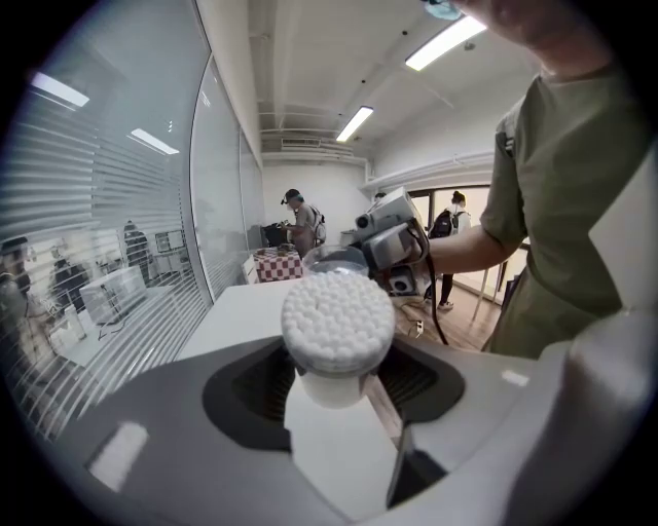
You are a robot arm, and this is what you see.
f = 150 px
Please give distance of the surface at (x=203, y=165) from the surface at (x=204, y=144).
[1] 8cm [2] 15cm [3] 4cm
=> [2]
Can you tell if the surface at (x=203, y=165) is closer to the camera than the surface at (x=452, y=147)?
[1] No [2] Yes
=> [2]
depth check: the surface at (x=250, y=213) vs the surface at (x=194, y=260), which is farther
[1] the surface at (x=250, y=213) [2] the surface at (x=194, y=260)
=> [1]
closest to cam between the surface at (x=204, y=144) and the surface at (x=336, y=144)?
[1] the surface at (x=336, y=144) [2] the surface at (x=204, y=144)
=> [2]
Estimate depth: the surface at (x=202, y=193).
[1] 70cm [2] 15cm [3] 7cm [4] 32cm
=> [1]
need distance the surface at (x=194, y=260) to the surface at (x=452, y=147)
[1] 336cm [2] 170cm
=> [1]
